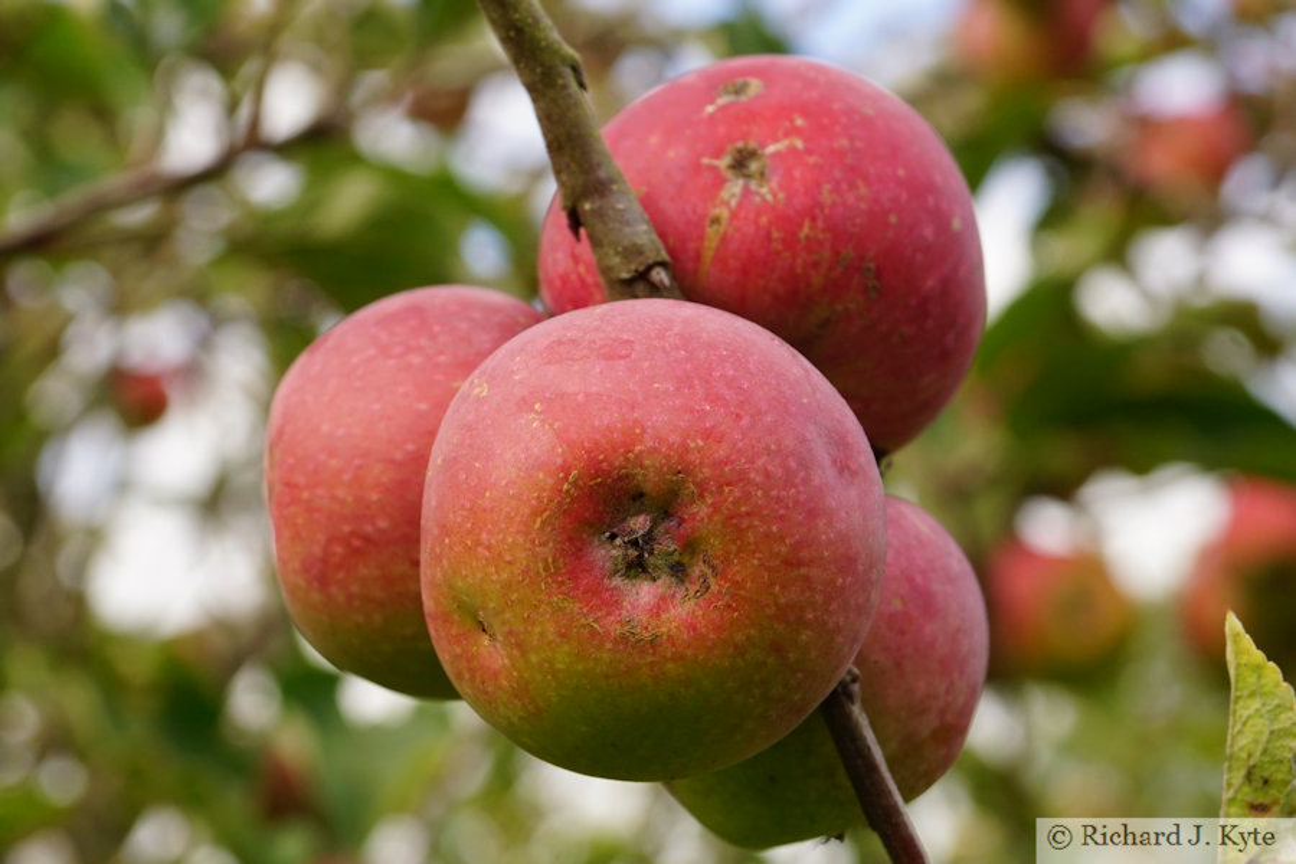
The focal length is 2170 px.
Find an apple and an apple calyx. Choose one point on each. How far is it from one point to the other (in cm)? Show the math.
Apple: pixel (647, 540), depth: about 33.5 cm
Apple calyx: pixel (647, 547), depth: about 33.5 cm
Offset across the image: about 0.1 cm
Depth offset = 33.5 - 33.5 = 0.0 cm
Straight-line distance = sqrt(offset across the image^2 + depth offset^2) = sqrt(0.1^2 + 0.0^2) = 0.1 cm
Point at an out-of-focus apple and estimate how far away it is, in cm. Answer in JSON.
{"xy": [892, 696], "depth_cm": 38.9}
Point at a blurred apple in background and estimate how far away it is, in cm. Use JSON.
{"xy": [1053, 611], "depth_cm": 86.8}
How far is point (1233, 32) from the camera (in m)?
1.013
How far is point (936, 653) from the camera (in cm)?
39.6
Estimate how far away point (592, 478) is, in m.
0.333
